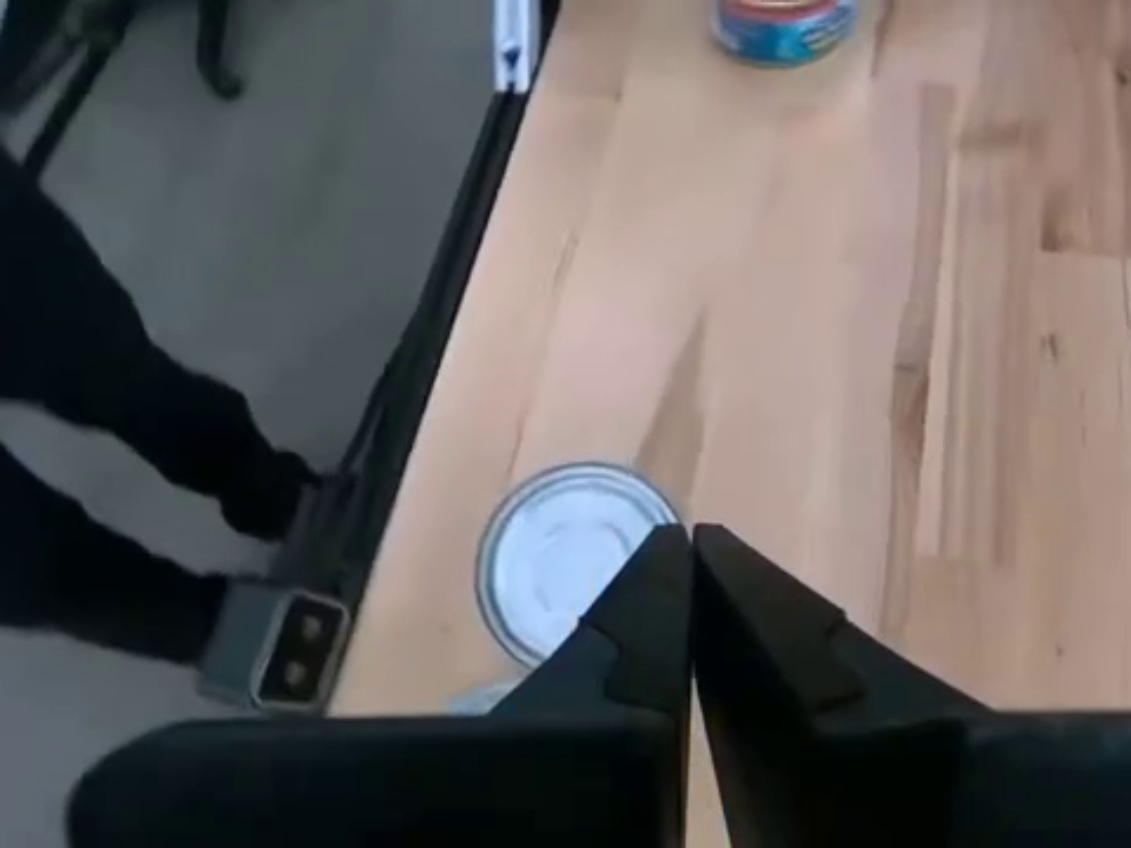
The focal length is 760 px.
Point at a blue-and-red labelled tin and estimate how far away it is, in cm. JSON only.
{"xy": [781, 43], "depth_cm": 40.6}
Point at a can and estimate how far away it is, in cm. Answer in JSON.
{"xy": [571, 526], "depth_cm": 30.5}
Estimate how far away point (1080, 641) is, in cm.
29.3
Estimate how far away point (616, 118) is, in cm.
42.4
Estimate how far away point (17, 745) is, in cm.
124.4
